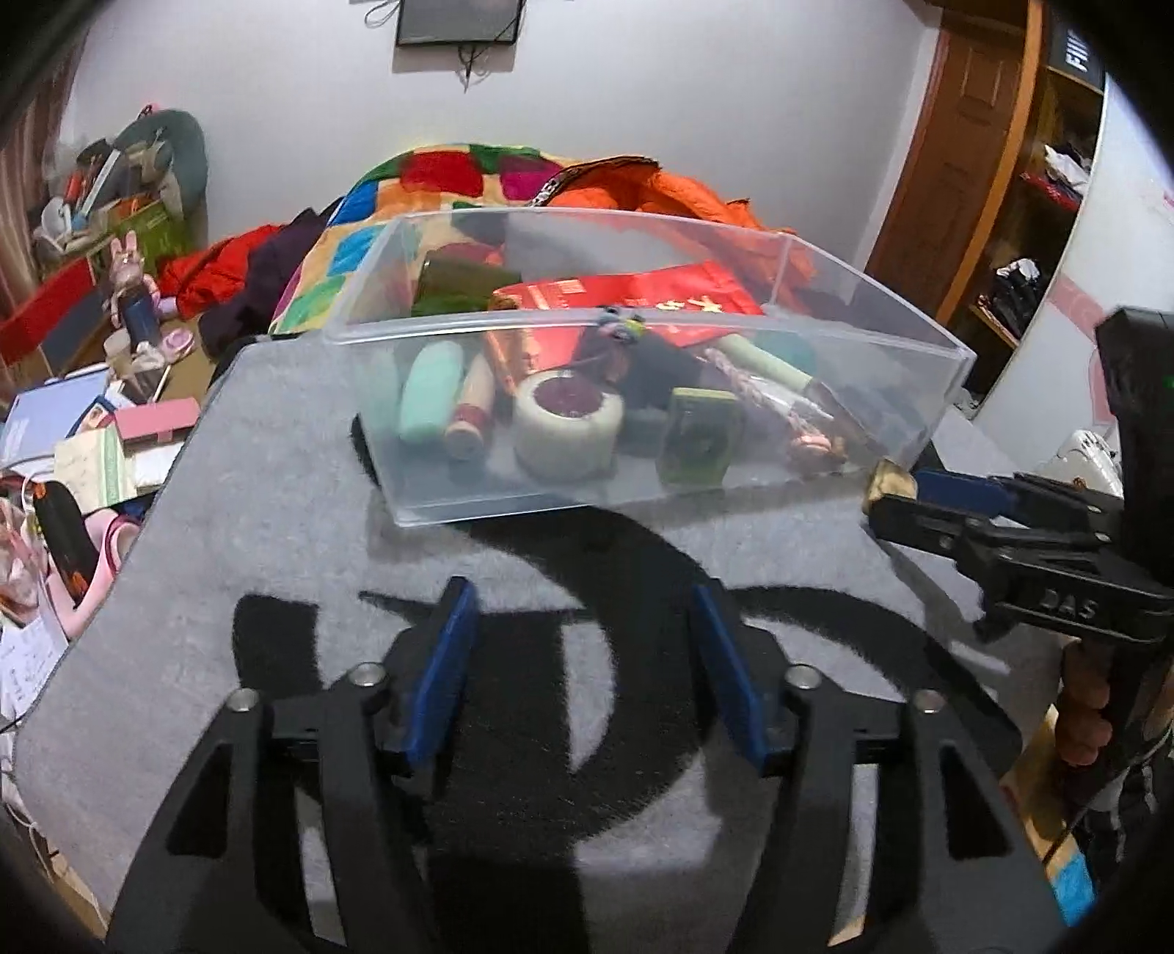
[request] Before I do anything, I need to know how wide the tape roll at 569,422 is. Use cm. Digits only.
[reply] 3.1
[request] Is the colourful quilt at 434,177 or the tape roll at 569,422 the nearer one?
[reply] tape roll
